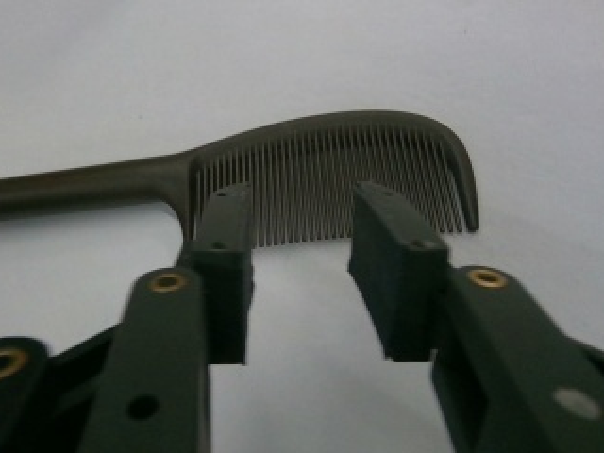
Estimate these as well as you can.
[INFO] distance from camera to pixel (395, 385) (millimeters): 128
[INFO] sensor-to-pixel (576, 83) distance (millimeters): 157
[INFO] pixel (265, 46) z distance from camera (millimeters): 191
[INFO] direct distance pixel (576, 83)–pixel (17, 201) (millimeters): 223
[INFO] pixel (17, 201)/pixel (319, 36) closer to camera: pixel (17, 201)
[INFO] pixel (17, 155) range from camera (millimeters): 196
[INFO] pixel (365, 125) camera depth (millimeters): 158
